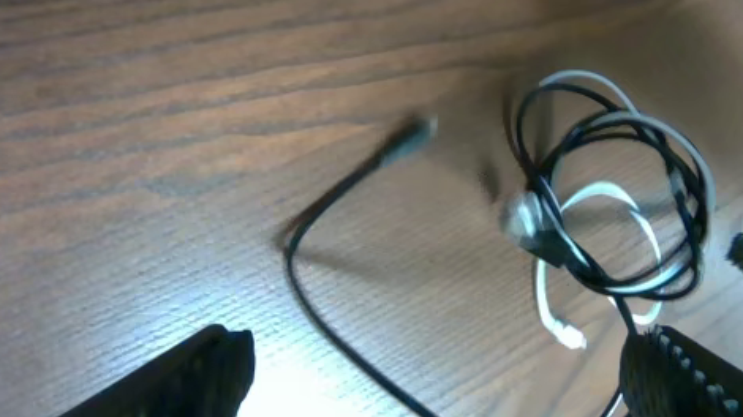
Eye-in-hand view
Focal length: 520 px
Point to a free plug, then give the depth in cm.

(413, 131), 27 centimetres

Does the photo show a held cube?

No

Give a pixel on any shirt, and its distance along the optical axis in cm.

Shirt not found

